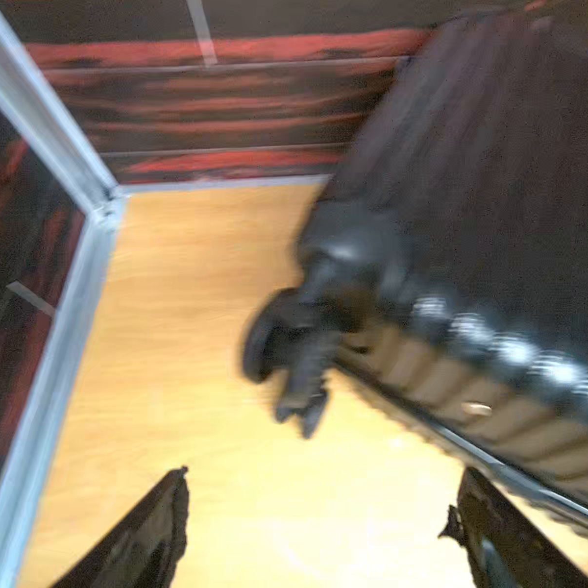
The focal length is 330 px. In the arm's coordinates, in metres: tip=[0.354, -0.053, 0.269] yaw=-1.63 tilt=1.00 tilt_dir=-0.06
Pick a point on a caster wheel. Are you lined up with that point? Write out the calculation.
Caster wheel: pixel (263, 337)
Going straight down, the gripper lands at: (307, 494)
Gap right in the picture ≈ -0.027 m
Gap up in the picture ≈ 0.076 m
Picture right, in the arm's axes = (cos(yaw), sin(yaw)) = (cos(-1.63), sin(-1.63)) = (-0.059, -0.998)
Picture up, in the arm's axes = (-sin(yaw), cos(yaw)) = (0.998, -0.059)
Move = gap right · picture right + gap up · picture up = -0.027 · (-0.059, -0.998) + 0.076 · (0.998, -0.059) = (0.077, 0.022) m
New position = tip + move = (0.354, -0.053) + (0.077, 0.022) = (0.431, -0.031) m
Distance to move = √(0.077² + 0.022²) = 0.080 m
Lined up (within 0.02 m)? 0.080 ≥ 0.02, so no
